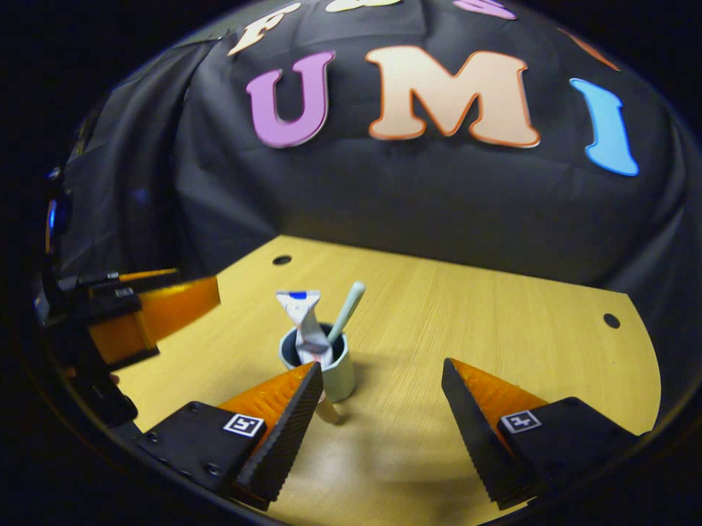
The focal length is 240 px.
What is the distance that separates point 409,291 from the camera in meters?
0.549

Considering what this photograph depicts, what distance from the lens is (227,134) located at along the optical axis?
52.1 centimetres

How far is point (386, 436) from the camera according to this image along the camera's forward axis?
0.815ft

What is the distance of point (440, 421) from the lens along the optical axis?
257 millimetres

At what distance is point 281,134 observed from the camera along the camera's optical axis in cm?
50.6

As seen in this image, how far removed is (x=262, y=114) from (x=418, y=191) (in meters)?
0.485

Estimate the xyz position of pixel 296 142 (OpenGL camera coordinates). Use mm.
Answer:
(-150, 347, -512)

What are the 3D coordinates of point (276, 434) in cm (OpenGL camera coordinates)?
(-3.3, -7.6, -6.5)

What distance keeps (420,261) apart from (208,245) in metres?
0.763

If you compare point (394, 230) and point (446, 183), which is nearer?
point (446, 183)

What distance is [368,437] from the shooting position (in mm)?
250

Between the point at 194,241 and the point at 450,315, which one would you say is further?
the point at 194,241

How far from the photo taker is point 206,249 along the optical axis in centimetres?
78.6

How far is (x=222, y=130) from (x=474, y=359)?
92.0cm

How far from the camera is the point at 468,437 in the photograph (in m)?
0.071

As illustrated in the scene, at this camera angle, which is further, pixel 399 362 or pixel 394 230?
pixel 394 230

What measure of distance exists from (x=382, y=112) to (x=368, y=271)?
0.459 meters

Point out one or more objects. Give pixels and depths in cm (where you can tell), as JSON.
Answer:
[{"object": "pale green ceramic cup", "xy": [325, 366]}, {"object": "crumpled white toothpaste tube", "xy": [306, 322]}, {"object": "yellow wooden desktop", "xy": [500, 329], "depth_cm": 40.5}]
